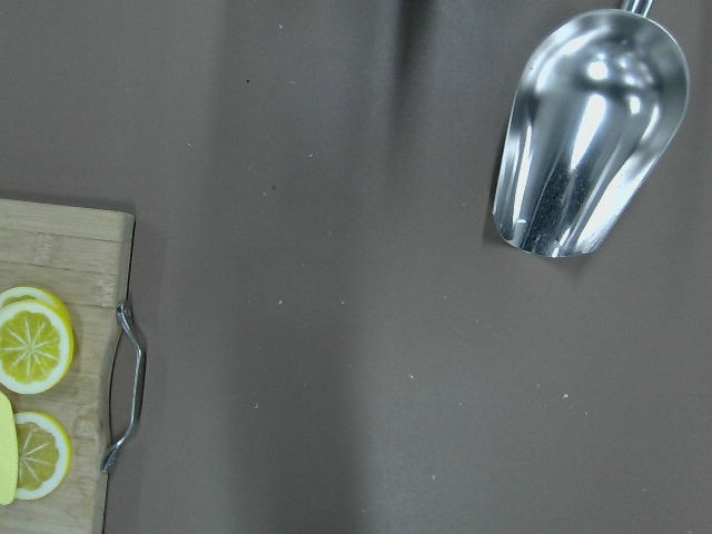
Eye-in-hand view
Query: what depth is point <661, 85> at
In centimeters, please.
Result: approximately 29.7 cm
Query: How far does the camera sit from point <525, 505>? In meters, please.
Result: approximately 0.335 m
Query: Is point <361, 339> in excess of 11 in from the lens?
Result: yes
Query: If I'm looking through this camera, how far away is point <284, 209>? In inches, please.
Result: approximately 13.7 in
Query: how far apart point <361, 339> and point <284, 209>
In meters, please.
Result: approximately 0.102 m
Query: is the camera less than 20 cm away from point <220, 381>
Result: no
